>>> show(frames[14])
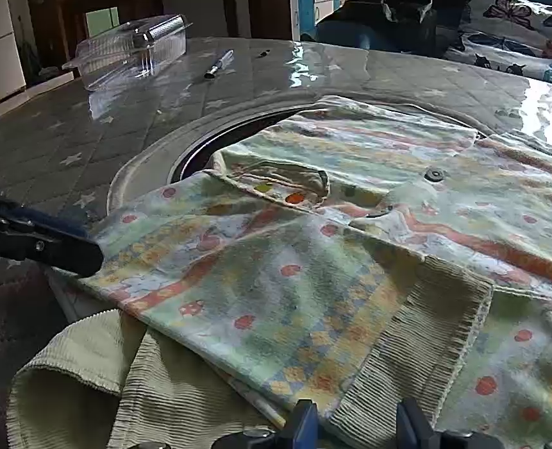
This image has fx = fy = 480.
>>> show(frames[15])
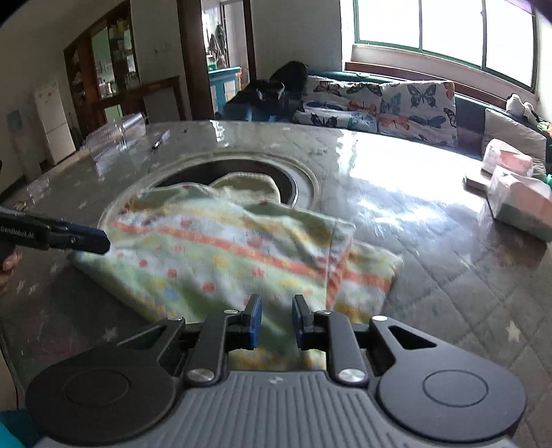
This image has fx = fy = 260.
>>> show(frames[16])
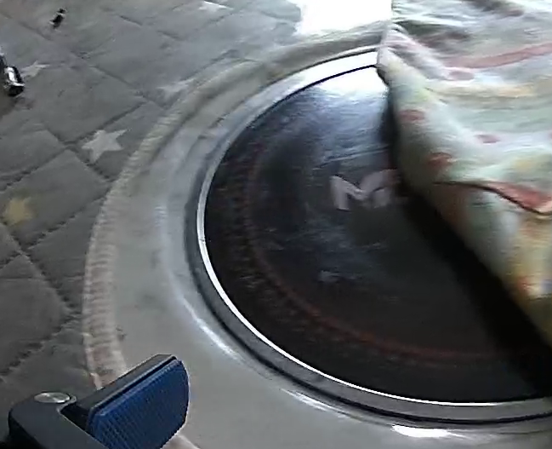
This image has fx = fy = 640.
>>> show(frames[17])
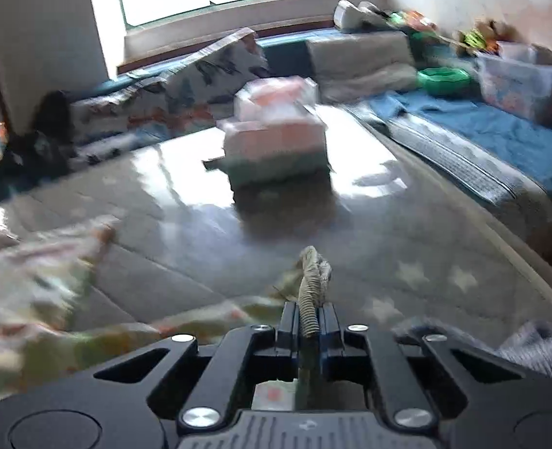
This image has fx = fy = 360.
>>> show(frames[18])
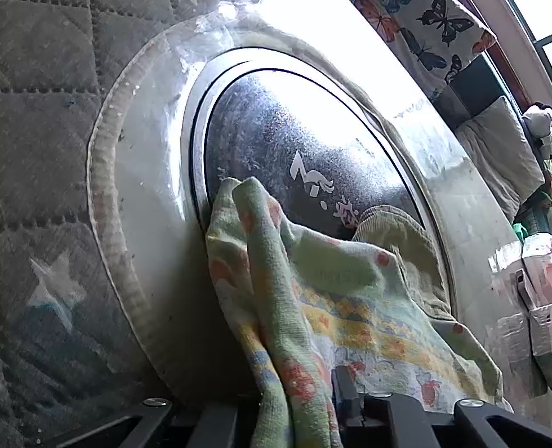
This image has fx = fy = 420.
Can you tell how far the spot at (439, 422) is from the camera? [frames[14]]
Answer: Somewhere near 15.6 centimeters.
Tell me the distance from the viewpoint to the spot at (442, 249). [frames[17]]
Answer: I'd estimate 25.2 centimeters.
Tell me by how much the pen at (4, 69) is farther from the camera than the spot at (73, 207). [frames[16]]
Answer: Around 11.6 centimeters deeper.
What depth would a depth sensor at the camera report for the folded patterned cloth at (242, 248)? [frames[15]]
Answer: The camera is 22.1 centimeters from the folded patterned cloth at (242, 248).
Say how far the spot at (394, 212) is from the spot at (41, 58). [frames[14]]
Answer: Around 523.6 centimeters, point to point.
